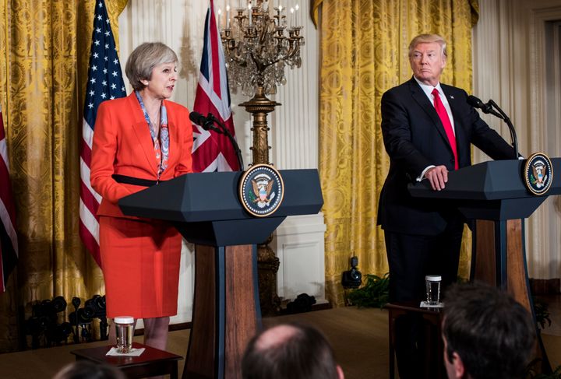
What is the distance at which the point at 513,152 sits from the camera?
416 cm

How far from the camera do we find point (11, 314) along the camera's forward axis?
546 centimetres

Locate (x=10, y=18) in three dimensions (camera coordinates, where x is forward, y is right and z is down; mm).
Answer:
(5465, -1923, -1221)

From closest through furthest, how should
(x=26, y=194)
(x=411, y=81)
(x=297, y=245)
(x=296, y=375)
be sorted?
(x=296, y=375)
(x=411, y=81)
(x=26, y=194)
(x=297, y=245)

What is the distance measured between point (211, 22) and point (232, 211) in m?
3.50

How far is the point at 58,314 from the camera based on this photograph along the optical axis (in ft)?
18.7

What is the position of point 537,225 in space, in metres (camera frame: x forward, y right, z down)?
(8.16, 2.73, 0.38)

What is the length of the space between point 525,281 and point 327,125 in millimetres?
3460

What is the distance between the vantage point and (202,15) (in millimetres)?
6418

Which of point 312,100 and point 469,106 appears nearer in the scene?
point 469,106

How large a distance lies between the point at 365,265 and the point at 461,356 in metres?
5.85

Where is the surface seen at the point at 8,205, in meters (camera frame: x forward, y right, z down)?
(5.27, -1.87, 0.11)

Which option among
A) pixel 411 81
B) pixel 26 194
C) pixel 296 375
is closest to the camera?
pixel 296 375

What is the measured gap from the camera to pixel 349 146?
7.29 metres

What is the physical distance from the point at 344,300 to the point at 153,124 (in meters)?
4.08

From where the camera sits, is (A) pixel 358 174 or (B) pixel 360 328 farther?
(A) pixel 358 174

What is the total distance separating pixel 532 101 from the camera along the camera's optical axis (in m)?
8.05

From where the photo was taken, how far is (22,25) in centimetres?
548

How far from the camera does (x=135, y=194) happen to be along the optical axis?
3.22 m

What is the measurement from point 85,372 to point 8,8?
4.68 meters

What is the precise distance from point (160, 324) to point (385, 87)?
4.42 metres

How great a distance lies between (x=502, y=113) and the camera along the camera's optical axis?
11.9 feet

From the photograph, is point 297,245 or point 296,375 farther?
point 297,245
